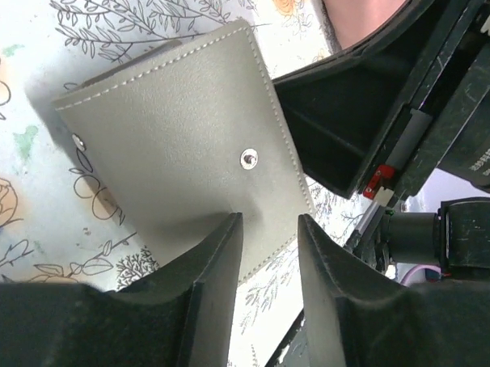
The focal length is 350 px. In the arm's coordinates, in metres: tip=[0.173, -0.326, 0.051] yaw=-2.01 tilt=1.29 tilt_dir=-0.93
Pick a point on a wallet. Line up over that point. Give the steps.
Wallet: at (175, 120)
Spot straight below the gripper: (258, 220)
Error right in the image ≈ -0.045 m
Error up in the image ≈ 0.034 m
Image right, in the arm's axes = (cos(yaw), sin(yaw)) = (cos(-2.01), sin(-2.01)) = (-0.425, -0.905)
Image up, in the arm's axes = (-sin(yaw), cos(yaw)) = (0.905, -0.425)
Move = error right * image right + error up * image up = -0.045 * (-0.425, -0.905) + 0.034 * (0.905, -0.425) = (0.050, 0.026) m
Goal = tip + move = (0.173, -0.326) + (0.050, 0.026) = (0.223, -0.300) m
Length of the move = sqrt(0.050^2 + 0.026^2) = 0.056 m
Lined up to begin with (within 0.02 m)? 0.056 >= 0.02, so no
